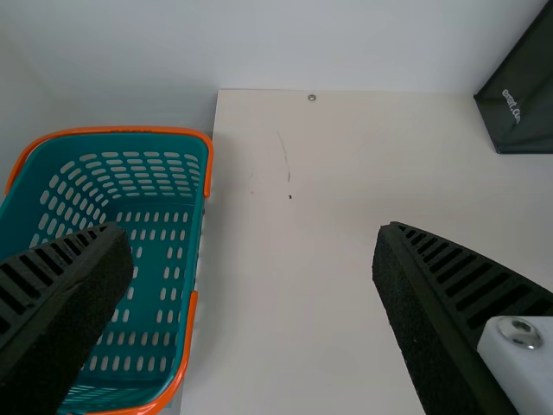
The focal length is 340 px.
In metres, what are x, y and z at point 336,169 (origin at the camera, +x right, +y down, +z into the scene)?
(0.095, -0.051, 0.532)

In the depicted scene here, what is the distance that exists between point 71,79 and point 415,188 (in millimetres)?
617

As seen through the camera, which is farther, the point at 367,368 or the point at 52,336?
the point at 367,368

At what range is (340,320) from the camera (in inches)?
16.70

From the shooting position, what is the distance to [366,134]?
567 millimetres

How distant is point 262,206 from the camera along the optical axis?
1.638 ft

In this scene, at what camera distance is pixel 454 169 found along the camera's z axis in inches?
21.08

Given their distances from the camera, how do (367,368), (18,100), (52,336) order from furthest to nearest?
(18,100), (367,368), (52,336)

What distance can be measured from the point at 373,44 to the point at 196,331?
496 mm

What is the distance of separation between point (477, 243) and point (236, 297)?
34.7cm

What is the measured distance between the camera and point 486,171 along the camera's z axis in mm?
535

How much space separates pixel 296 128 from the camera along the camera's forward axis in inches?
22.45

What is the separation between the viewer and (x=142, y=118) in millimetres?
680

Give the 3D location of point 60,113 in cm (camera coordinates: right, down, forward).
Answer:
(-42.2, -17.4, 65.4)

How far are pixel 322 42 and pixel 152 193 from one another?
40.0cm

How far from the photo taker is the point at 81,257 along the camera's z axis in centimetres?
9.1

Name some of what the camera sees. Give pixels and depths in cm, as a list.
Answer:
- teal basket (129, 131): 51.3 cm

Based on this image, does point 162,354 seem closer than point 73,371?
No
